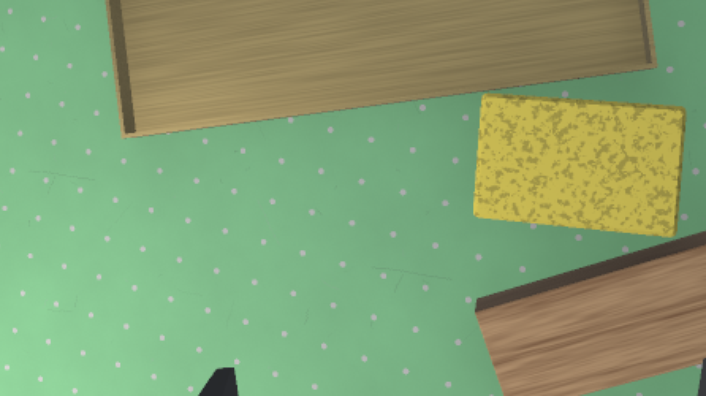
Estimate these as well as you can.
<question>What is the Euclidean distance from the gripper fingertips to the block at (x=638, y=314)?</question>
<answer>20.8cm</answer>
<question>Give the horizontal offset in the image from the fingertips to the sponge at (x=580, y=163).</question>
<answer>Right 7.1cm</answer>
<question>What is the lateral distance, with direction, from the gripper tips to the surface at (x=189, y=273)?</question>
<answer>Left 12.4cm</answer>
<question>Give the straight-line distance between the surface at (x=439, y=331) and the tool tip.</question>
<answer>22.7cm</answer>
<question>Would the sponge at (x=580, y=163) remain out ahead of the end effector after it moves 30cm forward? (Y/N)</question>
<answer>N</answer>
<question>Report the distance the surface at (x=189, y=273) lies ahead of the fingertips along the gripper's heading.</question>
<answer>21.0cm</answer>
